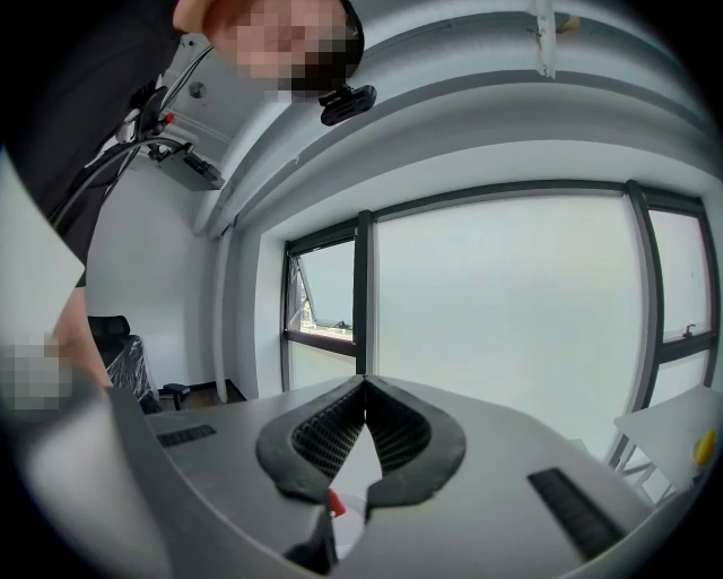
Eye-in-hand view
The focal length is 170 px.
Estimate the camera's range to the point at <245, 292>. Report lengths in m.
approximately 1.46 m
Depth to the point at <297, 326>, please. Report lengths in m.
approximately 1.58 m
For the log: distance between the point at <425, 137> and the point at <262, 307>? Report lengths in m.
approximately 1.59 m
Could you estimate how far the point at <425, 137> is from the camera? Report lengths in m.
approximately 0.57 m
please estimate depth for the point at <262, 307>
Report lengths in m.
approximately 1.34 m
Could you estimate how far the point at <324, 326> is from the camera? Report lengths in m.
approximately 1.58 m
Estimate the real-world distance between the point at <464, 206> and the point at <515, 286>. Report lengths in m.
approximately 0.49 m
